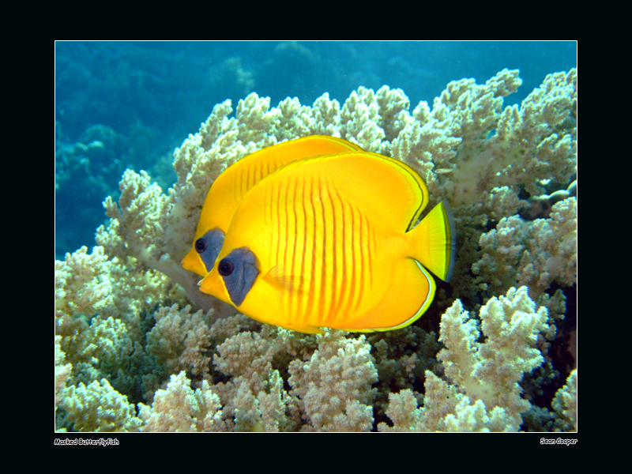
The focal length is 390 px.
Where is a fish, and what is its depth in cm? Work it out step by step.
Position in the image: (335, 246)
Endpoints: (200, 282), (453, 227)
Size in pixels = sqrt((453 - 200)^2 + (282 - 227)^2) = 259 px
True size: about 20.0 cm
Distance = focal length * true size / size in pixels = 390 * 20.0 / 259 = 30.1 cm
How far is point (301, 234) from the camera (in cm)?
29.6
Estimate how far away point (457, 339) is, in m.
0.402
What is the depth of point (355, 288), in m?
0.297
